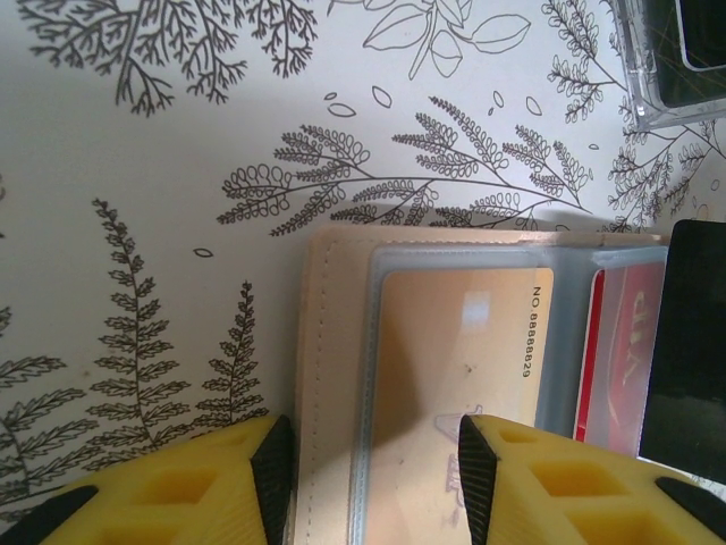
- tool tip to the orange-yellow credit card at (462, 334): 3.0 cm.
- the red credit card at (626, 294) sideways distance from gripper: Right by 7.7 cm.
- vertical error from the gripper's centerline to the red credit card at (626, 294), wrist view: Up by 0.8 cm.
- the black card at (684, 426) left/right of gripper: Right.
